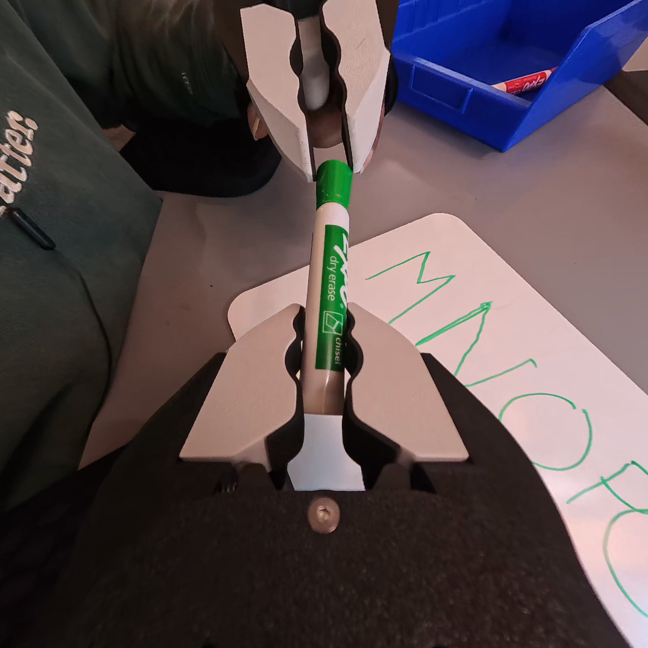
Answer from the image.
| farther-by the spot at 274,29 vs the spot at 266,346 | 4 cm |
| the spot at 179,138 camera range | 30 cm |
| camera distance the spot at 606,12 minus the spot at 358,291 | 13 cm |
| the spot at 597,254 depth from viewpoint | 24 cm |
| the spot at 28,571 depth from viewpoint | 13 cm |
